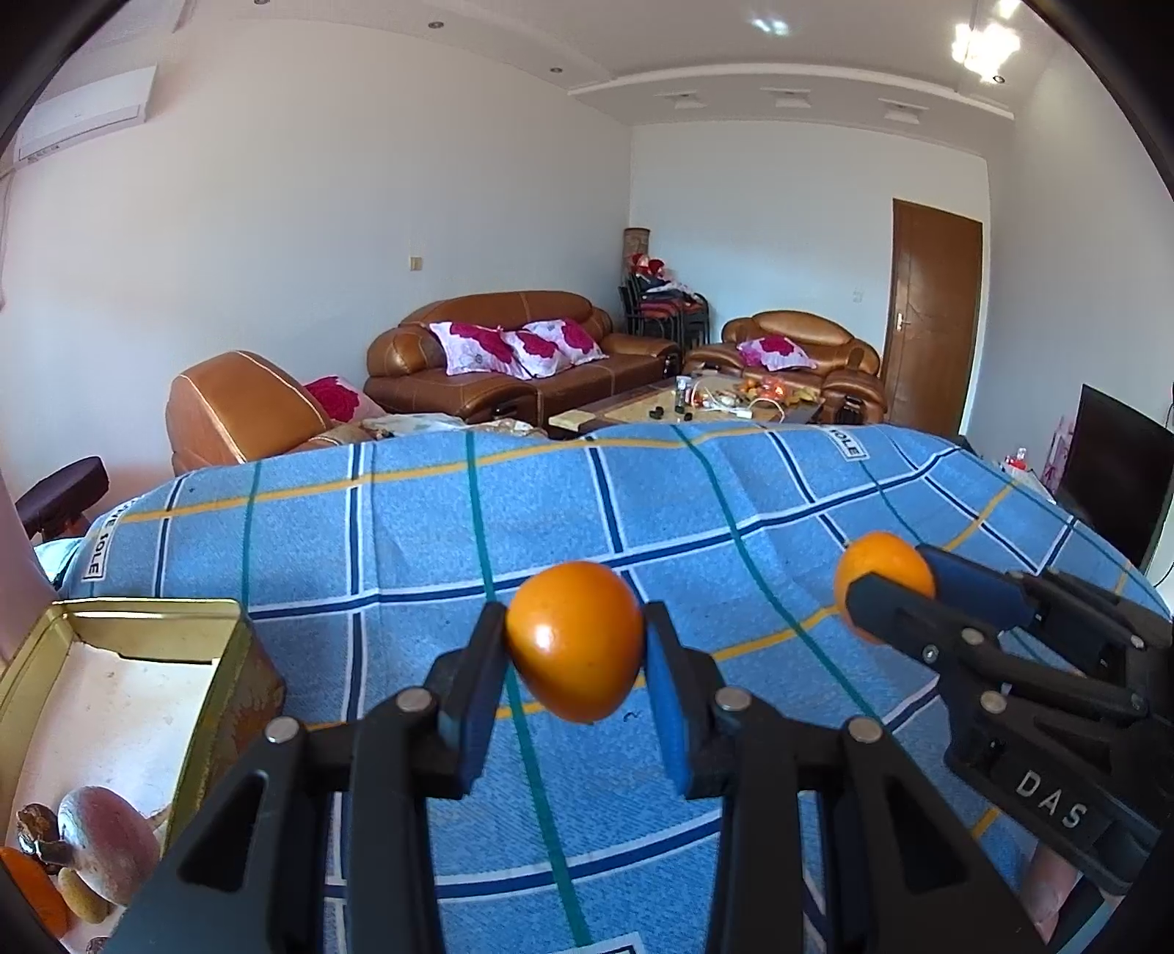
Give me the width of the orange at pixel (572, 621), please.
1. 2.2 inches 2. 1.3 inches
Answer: 2
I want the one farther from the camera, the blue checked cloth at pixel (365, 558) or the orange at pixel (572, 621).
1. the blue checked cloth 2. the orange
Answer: 1
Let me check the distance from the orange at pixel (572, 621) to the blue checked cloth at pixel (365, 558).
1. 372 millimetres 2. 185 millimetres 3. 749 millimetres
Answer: 2
